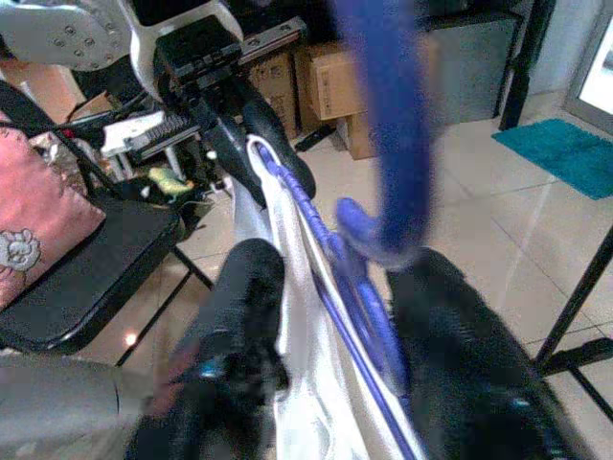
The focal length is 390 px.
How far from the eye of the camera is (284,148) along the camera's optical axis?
0.208 meters

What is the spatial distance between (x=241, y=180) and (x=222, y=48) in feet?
0.230

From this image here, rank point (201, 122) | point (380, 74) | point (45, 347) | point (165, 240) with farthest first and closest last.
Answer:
point (165, 240), point (45, 347), point (201, 122), point (380, 74)

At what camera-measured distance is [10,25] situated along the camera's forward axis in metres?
0.223

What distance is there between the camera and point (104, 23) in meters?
0.233

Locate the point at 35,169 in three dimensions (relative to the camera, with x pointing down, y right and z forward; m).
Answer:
(-0.105, -0.507, 0.714)

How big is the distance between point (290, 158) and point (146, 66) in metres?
0.095

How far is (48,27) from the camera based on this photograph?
8.99 inches

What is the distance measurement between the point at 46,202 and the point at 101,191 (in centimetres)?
23.7

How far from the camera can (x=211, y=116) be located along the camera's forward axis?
0.662ft

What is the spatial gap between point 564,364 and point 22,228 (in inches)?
45.76

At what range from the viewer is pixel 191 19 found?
0.199m

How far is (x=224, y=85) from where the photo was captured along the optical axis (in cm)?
20.9

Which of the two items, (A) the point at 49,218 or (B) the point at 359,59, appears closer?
(B) the point at 359,59

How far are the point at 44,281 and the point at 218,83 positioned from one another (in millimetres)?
719

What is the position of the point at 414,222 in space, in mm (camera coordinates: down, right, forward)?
(0, 17, 62)

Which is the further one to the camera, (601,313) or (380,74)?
(601,313)

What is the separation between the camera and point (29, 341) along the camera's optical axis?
1.940 ft

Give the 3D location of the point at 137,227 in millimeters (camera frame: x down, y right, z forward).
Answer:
(5, -371, 838)

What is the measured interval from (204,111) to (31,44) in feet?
0.421

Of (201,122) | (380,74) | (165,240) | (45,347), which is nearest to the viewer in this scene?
(380,74)

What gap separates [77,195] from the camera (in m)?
0.808

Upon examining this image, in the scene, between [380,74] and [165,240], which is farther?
[165,240]
